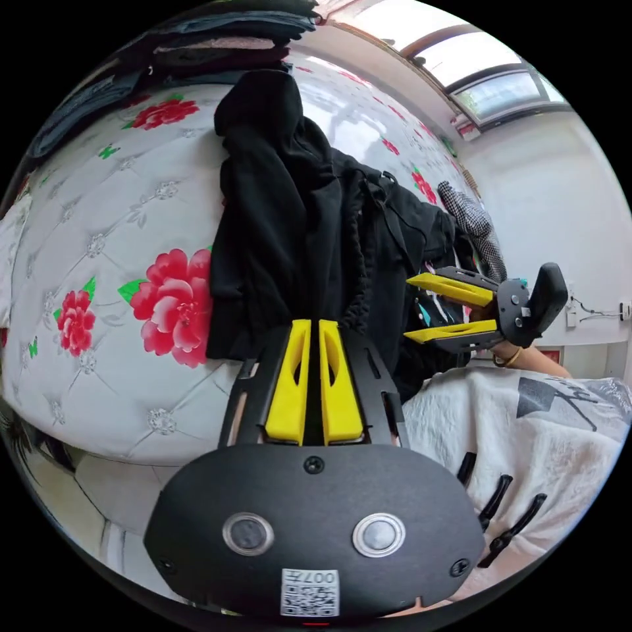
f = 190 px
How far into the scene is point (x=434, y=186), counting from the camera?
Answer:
Close to 540 mm.
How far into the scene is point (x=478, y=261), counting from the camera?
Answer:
Close to 684 mm.
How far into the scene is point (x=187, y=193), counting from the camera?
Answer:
Close to 172 mm.
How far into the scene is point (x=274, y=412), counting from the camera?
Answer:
Close to 67 mm.
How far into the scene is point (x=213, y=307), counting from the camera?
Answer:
Close to 185 mm.
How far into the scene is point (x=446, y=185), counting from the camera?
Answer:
Close to 516 mm.
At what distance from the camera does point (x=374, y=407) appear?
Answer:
About 69 mm.
